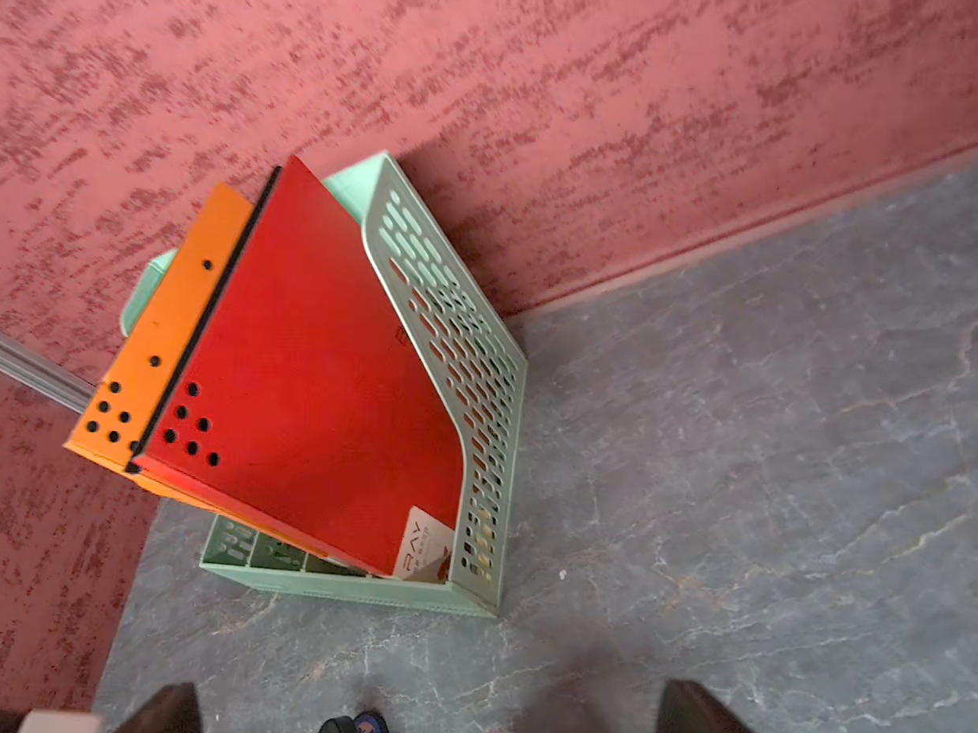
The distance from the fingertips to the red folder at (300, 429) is 11.9 in.
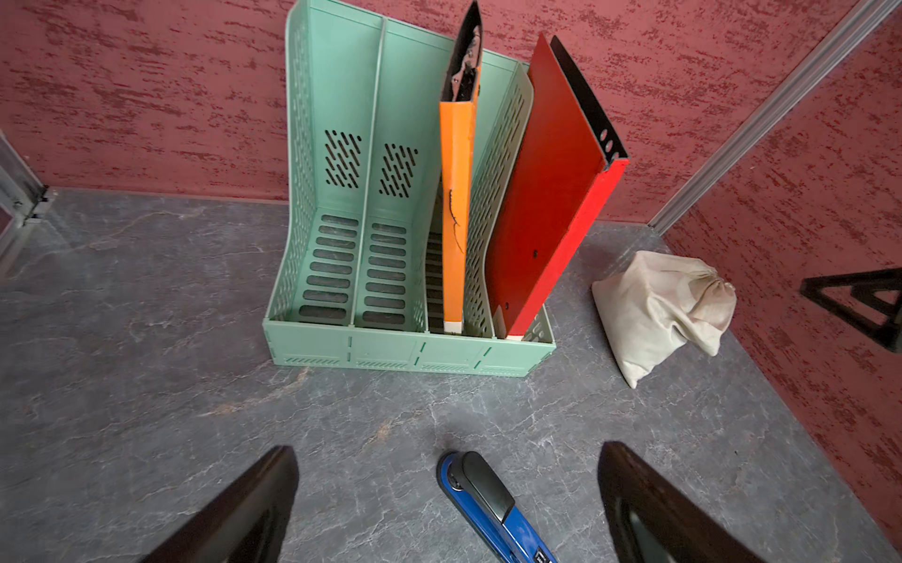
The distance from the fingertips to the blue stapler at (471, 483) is 9.7 in.
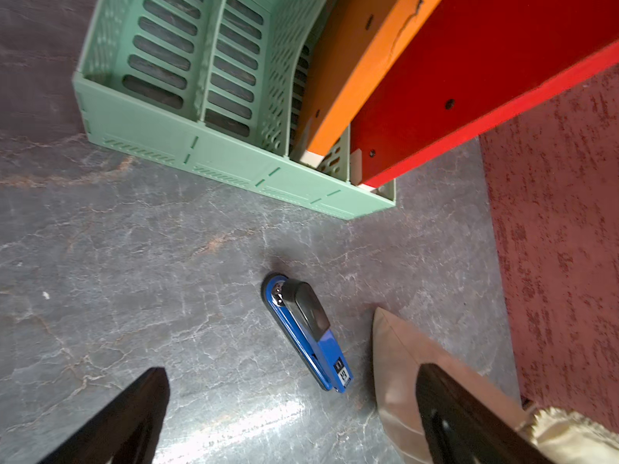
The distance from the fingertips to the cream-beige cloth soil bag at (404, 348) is 11.9 in.
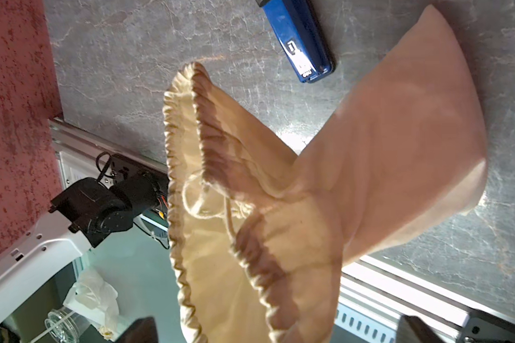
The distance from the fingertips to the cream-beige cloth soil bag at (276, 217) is 1.7 in.
